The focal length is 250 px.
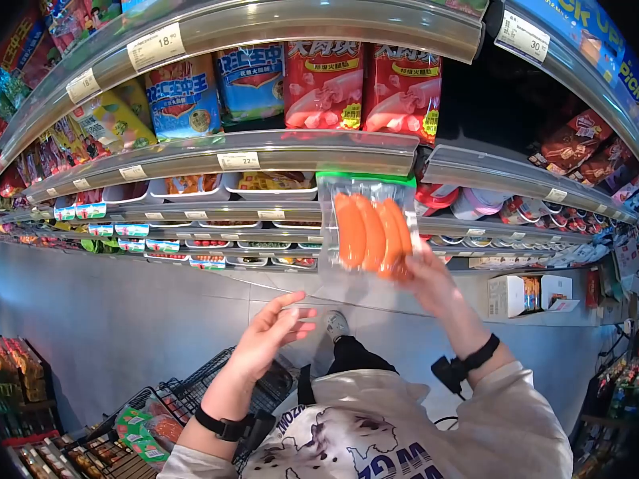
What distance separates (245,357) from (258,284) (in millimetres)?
1174

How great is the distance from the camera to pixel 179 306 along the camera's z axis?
1.50 meters

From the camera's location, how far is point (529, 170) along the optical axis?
304mm

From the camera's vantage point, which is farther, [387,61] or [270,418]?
[270,418]

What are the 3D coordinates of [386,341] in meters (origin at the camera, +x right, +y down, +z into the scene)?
(0.336, 0.514, 1.128)

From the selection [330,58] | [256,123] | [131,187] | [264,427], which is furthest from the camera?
[131,187]

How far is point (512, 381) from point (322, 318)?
46.46 inches

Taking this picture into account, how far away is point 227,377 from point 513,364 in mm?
410

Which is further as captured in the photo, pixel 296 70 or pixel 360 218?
pixel 360 218

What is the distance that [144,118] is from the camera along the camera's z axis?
29.2 cm

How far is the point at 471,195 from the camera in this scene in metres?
0.54

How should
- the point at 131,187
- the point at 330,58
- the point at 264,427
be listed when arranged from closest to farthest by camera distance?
the point at 330,58 < the point at 264,427 < the point at 131,187

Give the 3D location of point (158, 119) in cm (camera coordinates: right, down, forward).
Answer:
(-25.5, -19.3, 29.4)

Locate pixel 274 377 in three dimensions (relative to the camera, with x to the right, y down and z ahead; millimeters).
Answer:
(-253, 780, 1217)

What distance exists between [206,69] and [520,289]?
1.82m

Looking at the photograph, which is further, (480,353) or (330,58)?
(480,353)

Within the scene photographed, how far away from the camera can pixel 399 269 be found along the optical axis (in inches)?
13.78

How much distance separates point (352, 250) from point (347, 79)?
0.750 feet

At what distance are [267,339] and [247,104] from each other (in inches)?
13.11

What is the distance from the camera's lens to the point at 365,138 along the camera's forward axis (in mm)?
320

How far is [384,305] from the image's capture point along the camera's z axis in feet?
4.28

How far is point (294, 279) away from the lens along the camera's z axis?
1.37m

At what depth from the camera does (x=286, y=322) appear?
0.30 metres
